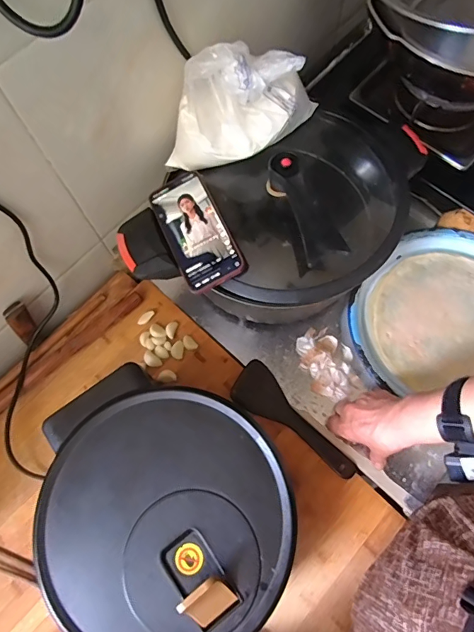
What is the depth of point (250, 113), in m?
0.49
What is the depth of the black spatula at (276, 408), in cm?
61.5
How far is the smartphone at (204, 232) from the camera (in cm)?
54.9
